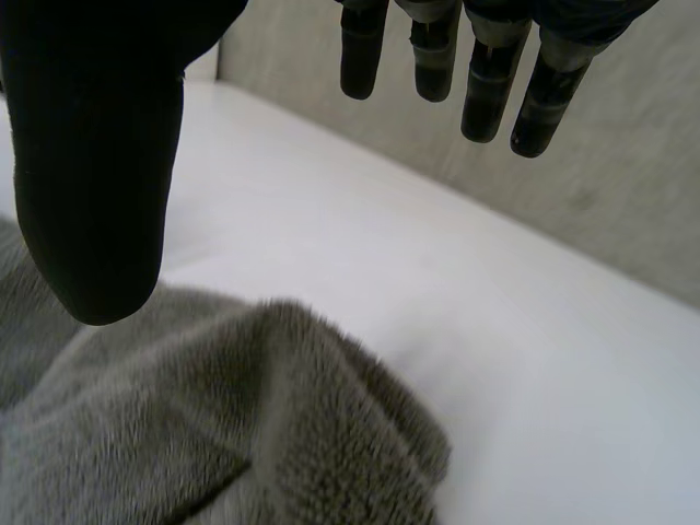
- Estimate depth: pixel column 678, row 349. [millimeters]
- about 464 mm
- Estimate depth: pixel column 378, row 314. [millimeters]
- about 381 mm
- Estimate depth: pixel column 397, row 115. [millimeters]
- about 732 mm
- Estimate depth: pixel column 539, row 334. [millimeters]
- about 417 mm
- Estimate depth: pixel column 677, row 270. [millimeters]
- about 560 mm
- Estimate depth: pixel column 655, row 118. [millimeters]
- about 526 mm
